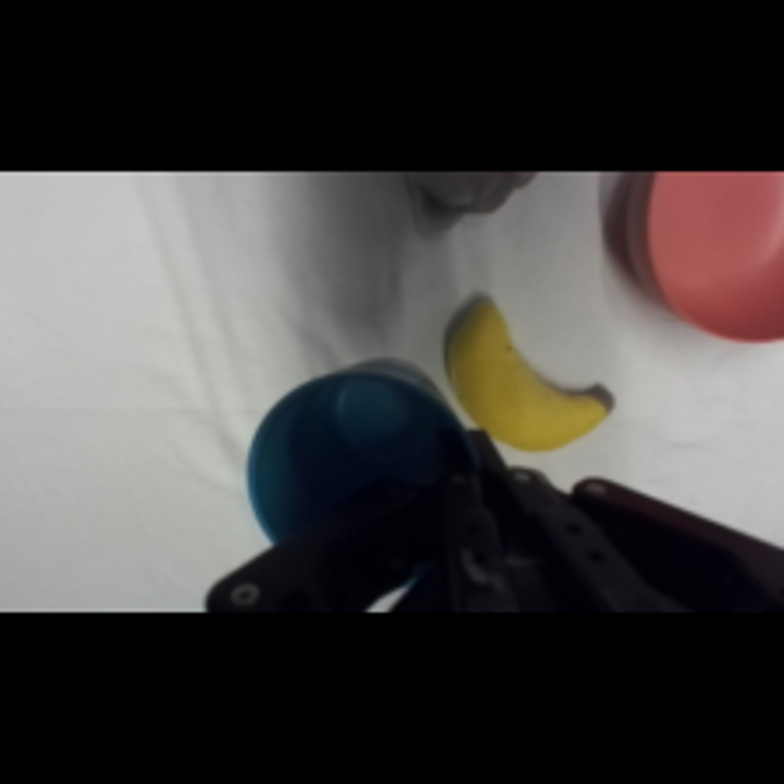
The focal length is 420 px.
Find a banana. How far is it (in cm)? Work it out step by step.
Pixel: (498, 390)
Edges: (453, 334), (570, 439)
Size in the image = sqrt((570 - 453)**2 + (439 - 334)**2) = 157 px
Actual size ~ 11.8 cm
Distance from the camera = focal length * actual size / size in the image = 420 * 11.8 / 157 = 31.6 cm
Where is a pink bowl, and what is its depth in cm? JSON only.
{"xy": [708, 243], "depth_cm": 30.5}
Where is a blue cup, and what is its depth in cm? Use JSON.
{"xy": [334, 439], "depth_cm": 18.9}
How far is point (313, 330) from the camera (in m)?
0.317
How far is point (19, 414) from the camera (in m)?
0.327
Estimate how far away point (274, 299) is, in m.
0.309
